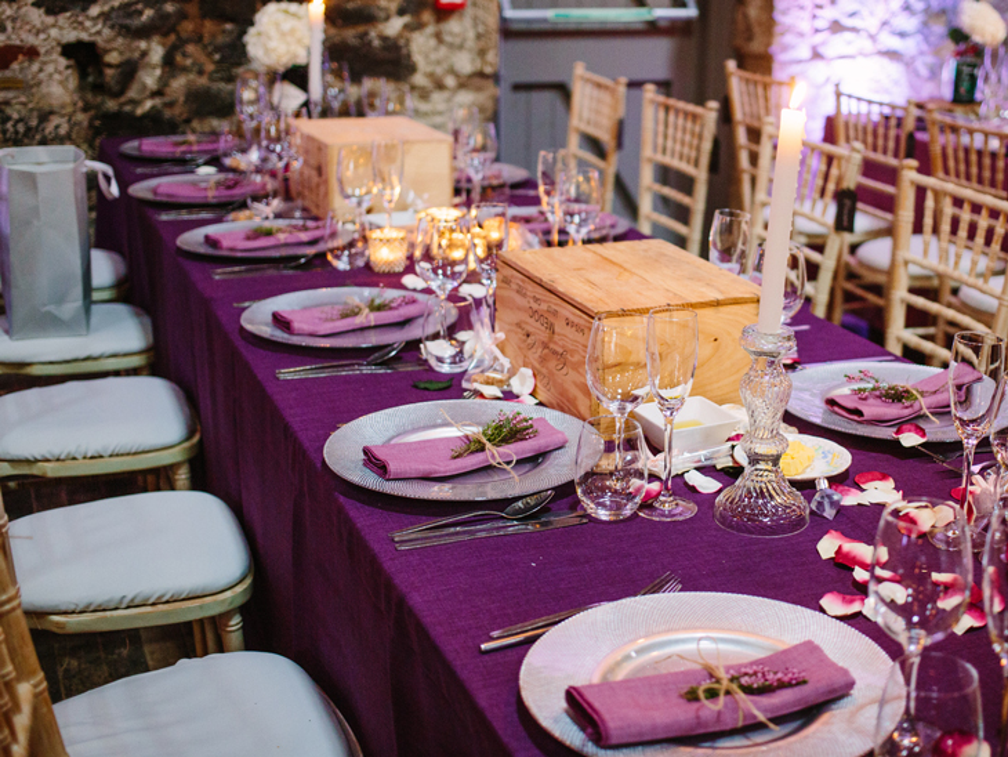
(1) In terms of distance from the camera, by what margin does the silver charger plate at pixel column 437, row 424 exceed the napkin with twine bow at pixel column 710, row 699?
Solution: 1.9 ft
(2) In terms of distance from the camera, by what margin does the white chair cushion at pixel column 126, row 553 exceed the spot at pixel column 924, row 561?
Solution: 2.7 ft
(3) Which of the spot at pixel column 379, row 539 and the wooden crate lid at pixel column 630, row 275 is the camera farther from?
Solution: The wooden crate lid at pixel column 630, row 275
(4) Find the depth of the spot at pixel column 910, row 409.
Solution: 7.5 ft
(5) Give me the depth of the spot at pixel column 935, row 470.
Solution: 7.2 ft
(6) How far apart, point to point, are the napkin with twine bow at pixel column 710, row 699 and the wooden crate lid at pixel column 630, row 275?
Solution: 2.8 ft
